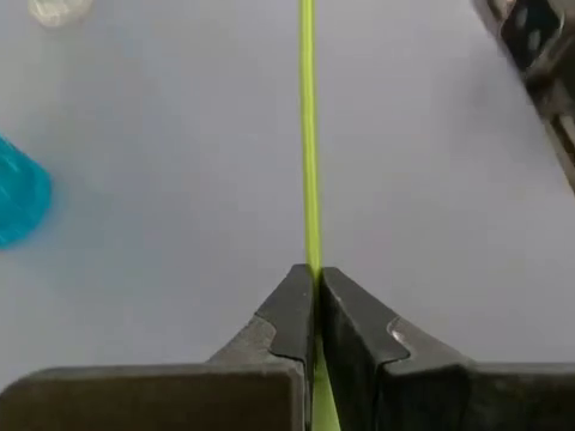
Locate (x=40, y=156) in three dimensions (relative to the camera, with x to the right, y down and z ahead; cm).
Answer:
(-17.0, -4.1, 26.1)

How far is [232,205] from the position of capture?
235 mm

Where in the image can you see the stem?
(307, 132)

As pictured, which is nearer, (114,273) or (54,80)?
(114,273)

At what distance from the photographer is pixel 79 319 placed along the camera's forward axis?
215 mm

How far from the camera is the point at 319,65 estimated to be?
0.894 ft

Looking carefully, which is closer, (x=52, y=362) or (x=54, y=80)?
(x=52, y=362)

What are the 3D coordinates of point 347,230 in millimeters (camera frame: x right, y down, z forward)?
(34, 9, 223)

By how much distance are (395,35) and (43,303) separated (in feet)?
0.94

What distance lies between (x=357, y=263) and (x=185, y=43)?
0.685ft

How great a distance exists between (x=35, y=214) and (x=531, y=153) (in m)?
0.31

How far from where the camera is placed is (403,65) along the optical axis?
26.6 cm

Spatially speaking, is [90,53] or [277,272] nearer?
[277,272]

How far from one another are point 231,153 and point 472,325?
17.0cm

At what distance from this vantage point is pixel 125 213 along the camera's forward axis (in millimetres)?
239

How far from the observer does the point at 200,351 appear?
0.666 ft

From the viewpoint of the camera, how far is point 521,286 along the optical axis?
0.669 feet

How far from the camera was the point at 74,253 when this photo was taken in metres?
0.23
